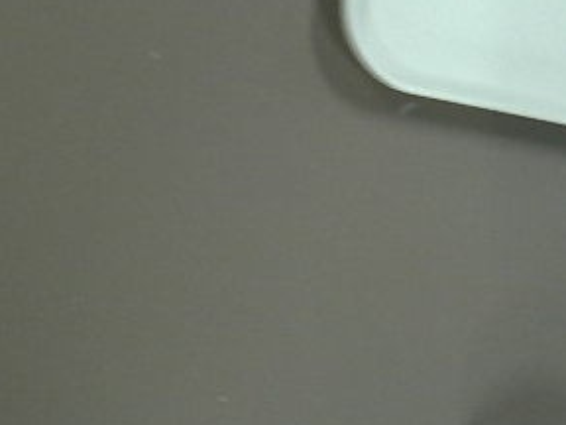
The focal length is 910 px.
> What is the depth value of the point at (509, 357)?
15 inches.
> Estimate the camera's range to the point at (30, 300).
12 inches.
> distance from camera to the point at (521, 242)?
15 inches.
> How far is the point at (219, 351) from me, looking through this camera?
13 inches.
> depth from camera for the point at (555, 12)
15 inches.
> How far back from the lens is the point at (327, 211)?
14 inches.
